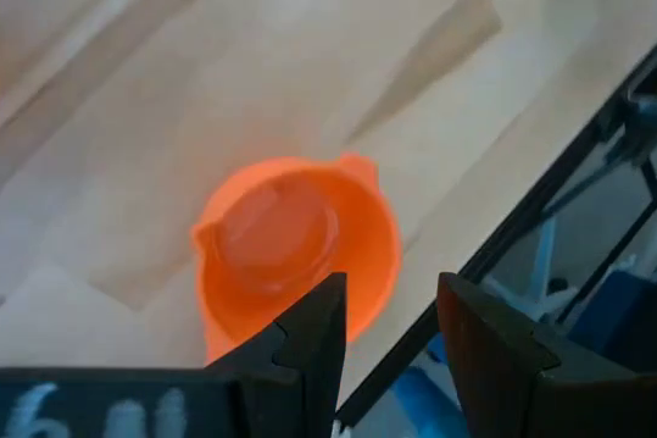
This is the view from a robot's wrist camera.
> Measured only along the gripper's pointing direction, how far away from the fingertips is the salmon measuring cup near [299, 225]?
Roughly 99 mm
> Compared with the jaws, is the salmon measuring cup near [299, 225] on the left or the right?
Left
